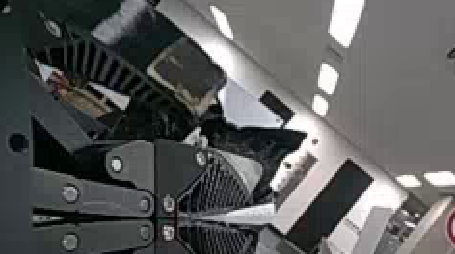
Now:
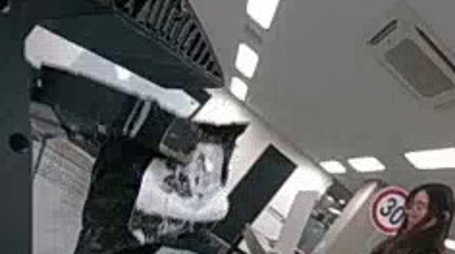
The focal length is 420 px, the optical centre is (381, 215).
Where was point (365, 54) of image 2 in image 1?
[443, 69]
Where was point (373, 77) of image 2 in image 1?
[450, 91]
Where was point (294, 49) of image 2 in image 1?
[372, 65]
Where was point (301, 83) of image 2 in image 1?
[379, 99]
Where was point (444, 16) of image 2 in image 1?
out of view
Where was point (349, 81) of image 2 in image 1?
[426, 95]
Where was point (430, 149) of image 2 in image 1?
out of view
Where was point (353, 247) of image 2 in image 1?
out of view
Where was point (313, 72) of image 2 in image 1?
[390, 87]
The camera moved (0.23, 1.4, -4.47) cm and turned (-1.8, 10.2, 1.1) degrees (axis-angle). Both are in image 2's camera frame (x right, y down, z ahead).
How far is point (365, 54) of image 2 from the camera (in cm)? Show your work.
Same point in image 1: (443, 69)
Lens distortion: small
Without the rotation = (443, 69) rotated by (1.8, -10.2, -1.1) degrees = (365, 55)
Shift in y = 55 - 54 = 1 px, too small to triangulate
Estimated depth: about 380.8 cm
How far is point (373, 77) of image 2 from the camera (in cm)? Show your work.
Same point in image 1: (450, 91)
Lens distortion: small
Without the rotation = (450, 91) rotated by (1.8, -10.2, -1.1) degrees = (372, 78)
Shift in x = 372 - 373 = -1 px, too small to triangulate
Estimated depth: about 405.7 cm
